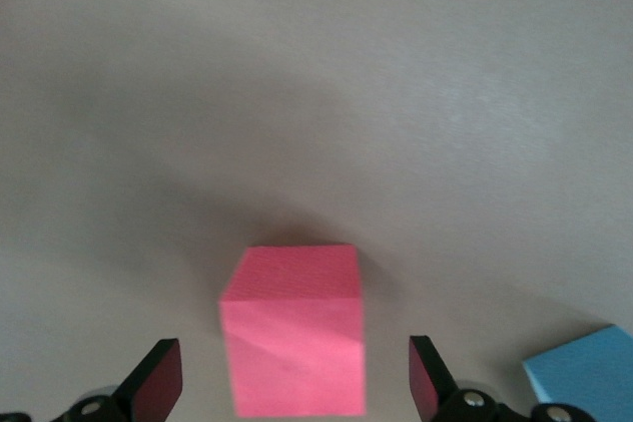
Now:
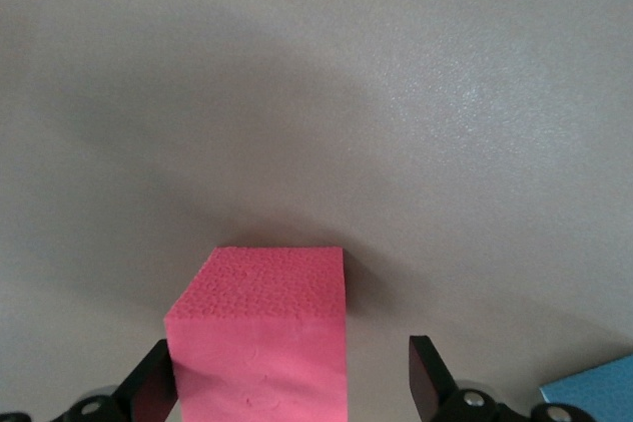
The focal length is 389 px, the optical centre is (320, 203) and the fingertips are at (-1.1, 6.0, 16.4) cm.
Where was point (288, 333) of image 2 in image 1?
[316, 311]
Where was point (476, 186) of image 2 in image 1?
[462, 191]
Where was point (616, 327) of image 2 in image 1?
[583, 307]
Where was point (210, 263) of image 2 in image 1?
[247, 259]
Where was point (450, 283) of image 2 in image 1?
[444, 273]
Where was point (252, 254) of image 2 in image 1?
[281, 251]
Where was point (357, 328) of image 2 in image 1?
[367, 313]
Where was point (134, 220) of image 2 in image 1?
[180, 225]
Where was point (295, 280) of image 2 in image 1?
[319, 271]
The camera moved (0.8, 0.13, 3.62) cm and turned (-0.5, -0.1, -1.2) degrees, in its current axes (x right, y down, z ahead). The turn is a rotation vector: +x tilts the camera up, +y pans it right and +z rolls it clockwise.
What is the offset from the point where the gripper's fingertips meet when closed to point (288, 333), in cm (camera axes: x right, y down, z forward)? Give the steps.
Same point in image 1: (316, 311)
Lens distortion: small
Without the rotation = (316, 311) rotated by (0.5, 0.1, 1.2) degrees = (314, 307)
Shift in x = 314 - 288 = 26 px
Pixels from centre = 314 - 320 = -6 px
Depth = (focal length * move right - pixels from centre * move ahead) / shift = (389 * 0.8 - (-6) * 3.62) / 26 = (311.2 - (-21.72)) / 26 = 332.92 / 26 = 12.8 cm
Right of the camera = (x - centre x) * depth / focal length = (288 - 320) * 12.8 / 389 = -1.1 cm
Down from the camera = (y - centre y) * depth / focal length = (333 - 203) * 12.8 / 389 = 4.3 cm
From the fingertips = (right, down, depth) - fingertips = (-1.1, 4.3, 12.8) - (-1.1, 6.0, 16.4) = (0.0, -1.7, -3.6) cm
Would the fingertips close on that exact spot? no
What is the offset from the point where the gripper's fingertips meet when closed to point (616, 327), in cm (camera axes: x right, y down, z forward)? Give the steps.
Same point in image 1: (583, 307)
Lens distortion: small
Without the rotation = (583, 307) rotated by (0.5, 0.1, 1.2) degrees = (581, 309)
Shift in x = 581 - 616 = -35 px
Pixels from centre = 581 - 320 = 261 px
Depth = (focal length * move right - pixels from centre * move ahead) / shift = (389 * 0.8 - 261 * 3.62) / (-35) = (311.2 - 944.82) / (-35) = -633.62 / (-35) = 18.1 cm
Right of the camera ~ 13.9 cm
Down from the camera ~ 5.9 cm
From the fingertips = (right, down, depth) - fingertips = (13.9, 5.9, 18.1) - (-1.1, 6.0, 16.4) = (15.0, -0.1, 1.7) cm
Would the fingertips close on that exact spot? no
